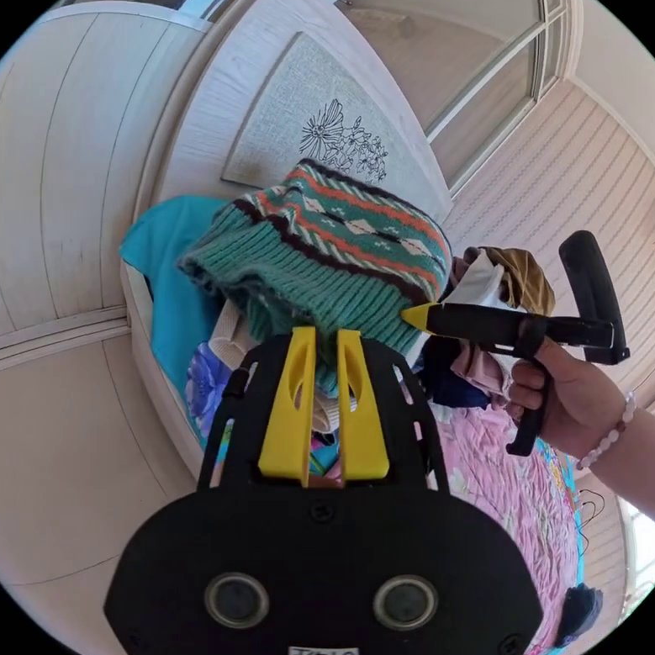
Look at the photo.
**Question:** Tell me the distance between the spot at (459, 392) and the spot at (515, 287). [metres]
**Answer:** About 0.259 metres apart.

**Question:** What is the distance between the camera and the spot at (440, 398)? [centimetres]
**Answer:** The camera is 46.3 centimetres from the spot at (440, 398).

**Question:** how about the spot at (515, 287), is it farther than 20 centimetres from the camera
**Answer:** yep

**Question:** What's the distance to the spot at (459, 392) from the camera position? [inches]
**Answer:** Approximately 18.4 inches.

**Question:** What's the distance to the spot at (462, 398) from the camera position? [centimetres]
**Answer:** Roughly 46.4 centimetres.

